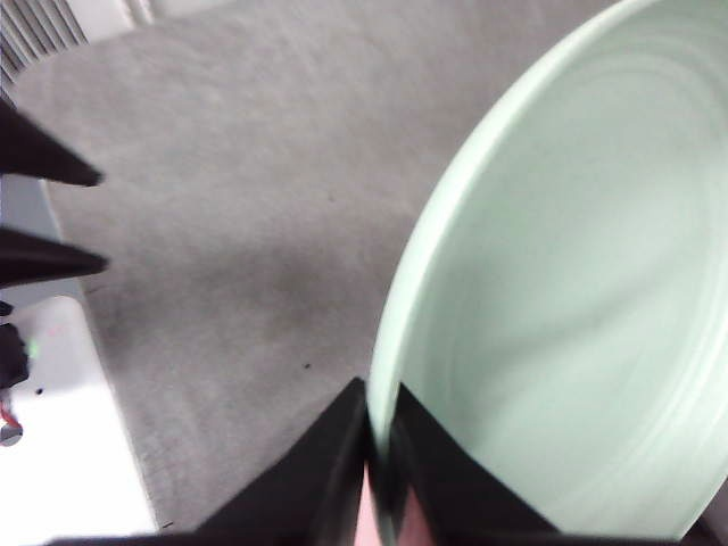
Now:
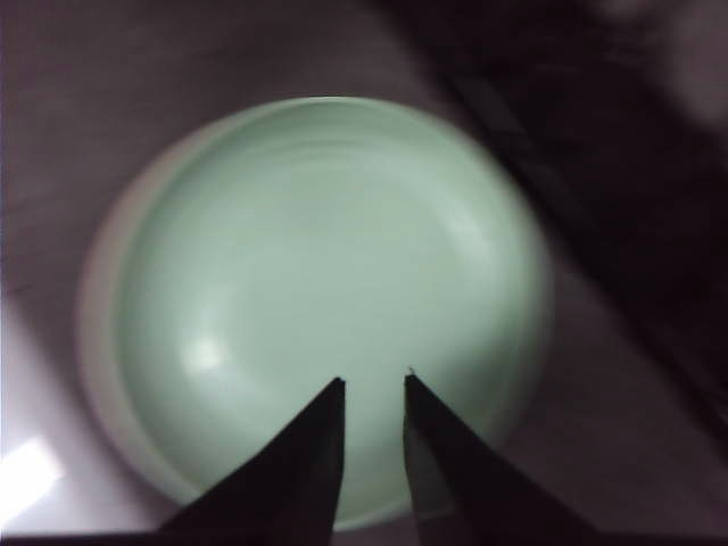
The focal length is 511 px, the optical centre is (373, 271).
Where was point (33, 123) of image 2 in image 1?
[190, 403]
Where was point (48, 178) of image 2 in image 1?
[191, 444]
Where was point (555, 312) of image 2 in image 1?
out of view
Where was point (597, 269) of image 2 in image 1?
out of view
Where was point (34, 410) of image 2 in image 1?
out of view
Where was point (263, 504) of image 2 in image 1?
on the gripper
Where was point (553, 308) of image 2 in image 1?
out of view
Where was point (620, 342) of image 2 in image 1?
out of view
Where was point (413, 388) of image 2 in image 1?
on the gripper
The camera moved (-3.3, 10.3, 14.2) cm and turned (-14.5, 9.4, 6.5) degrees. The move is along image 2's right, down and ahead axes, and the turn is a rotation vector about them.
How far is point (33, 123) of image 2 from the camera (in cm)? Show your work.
Match in image 1: (190, 403)
Lens distortion: small
Corrected for the turn = (190, 403) rotated by (14.5, -9.4, -6.5) degrees = (108, 301)
Parallax in y = 301 - 123 = 178 px
Pixels from centre = 301 - 271 = 30 px
Depth = (focal length * move down - pixels from centre * move ahead) / parallax = (511 * 10.3 - 30 * 14.2) / 178 = (5263.3 - 426) / 178 = 4837.3 / 178 = 27.2 cm
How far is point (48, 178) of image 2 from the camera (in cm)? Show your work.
Match in image 1: (191, 444)
Lens distortion: small
Corrected for the turn = (191, 444) rotated by (14.5, -9.4, -6.5) degrees = (118, 340)
Parallax in y = 340 - 178 = 162 px
Pixels from centre = 340 - 271 = 69 px
Depth = (focal length * move down - pixels from centre * move ahead) / parallax = (511 * 10.3 - 69 * 14.2) / 162 = (5263.3 - 979.8) / 162 = 4283.5 / 162 = 26.4 cm
